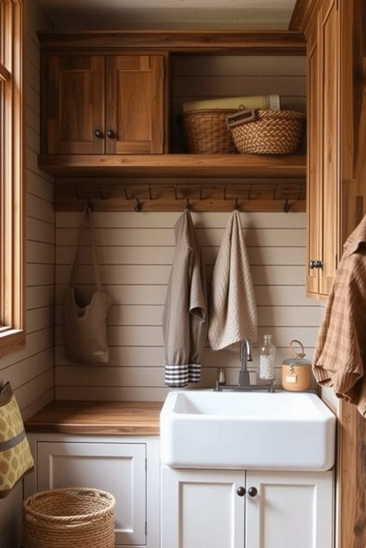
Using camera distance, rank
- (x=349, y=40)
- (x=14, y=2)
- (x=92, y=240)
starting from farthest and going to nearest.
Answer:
1. (x=92, y=240)
2. (x=14, y=2)
3. (x=349, y=40)

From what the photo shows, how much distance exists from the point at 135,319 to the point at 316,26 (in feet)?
4.94

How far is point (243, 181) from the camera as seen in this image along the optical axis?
3215mm

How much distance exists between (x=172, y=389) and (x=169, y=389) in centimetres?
6

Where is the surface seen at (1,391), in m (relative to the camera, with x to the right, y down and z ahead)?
(-0.68, 0.44, 2.49)

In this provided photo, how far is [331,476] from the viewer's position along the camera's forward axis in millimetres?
2475

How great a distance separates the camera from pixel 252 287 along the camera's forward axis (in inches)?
122

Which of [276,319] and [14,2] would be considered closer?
[14,2]

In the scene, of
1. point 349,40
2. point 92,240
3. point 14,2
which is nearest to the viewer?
point 349,40

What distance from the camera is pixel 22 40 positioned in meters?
2.69

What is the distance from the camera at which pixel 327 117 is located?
2430 mm

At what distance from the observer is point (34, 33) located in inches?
115

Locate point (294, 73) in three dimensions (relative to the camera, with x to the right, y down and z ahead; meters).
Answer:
(0.52, -0.94, 3.20)

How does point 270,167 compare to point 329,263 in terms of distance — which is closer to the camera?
point 329,263

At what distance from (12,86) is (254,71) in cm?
116

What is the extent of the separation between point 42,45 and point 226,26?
874 millimetres

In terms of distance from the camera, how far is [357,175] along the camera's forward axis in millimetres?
2215

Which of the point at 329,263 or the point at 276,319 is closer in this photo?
the point at 329,263

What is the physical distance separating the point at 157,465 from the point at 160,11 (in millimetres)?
2022

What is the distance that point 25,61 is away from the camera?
8.98 ft

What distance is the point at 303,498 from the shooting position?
2.49 m

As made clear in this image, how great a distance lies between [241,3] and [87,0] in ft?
2.22

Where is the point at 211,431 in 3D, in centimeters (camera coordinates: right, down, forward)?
(11, 58, 246)
